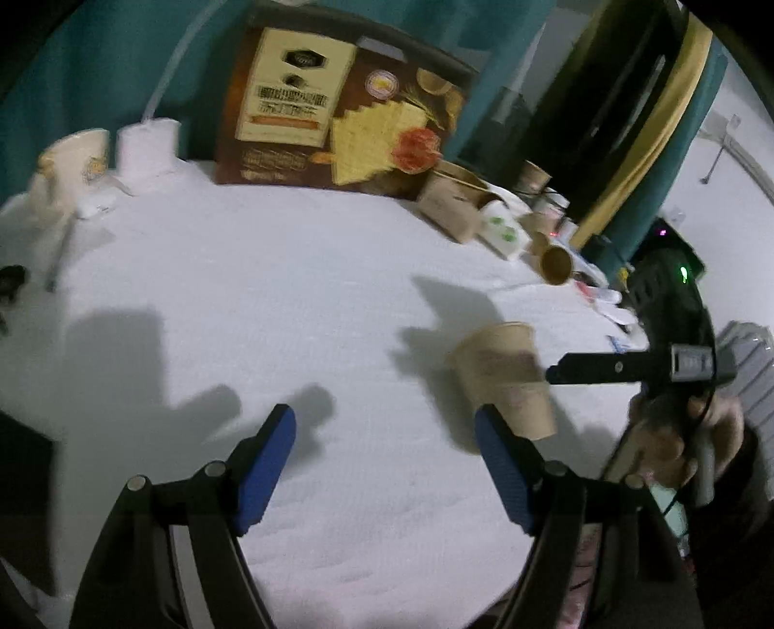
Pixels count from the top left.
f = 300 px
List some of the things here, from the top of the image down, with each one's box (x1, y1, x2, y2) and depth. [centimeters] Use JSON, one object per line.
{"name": "brown paper cup", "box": [513, 161, 551, 195], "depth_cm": 60.6}
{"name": "brown paper bag", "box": [418, 178, 481, 243], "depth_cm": 39.6}
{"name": "brown paper cup", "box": [519, 212, 556, 235], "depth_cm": 52.4}
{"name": "brown paper cup", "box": [538, 246, 573, 285], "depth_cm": 46.0}
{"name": "brown paper cup", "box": [450, 323, 556, 440], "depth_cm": 19.4}

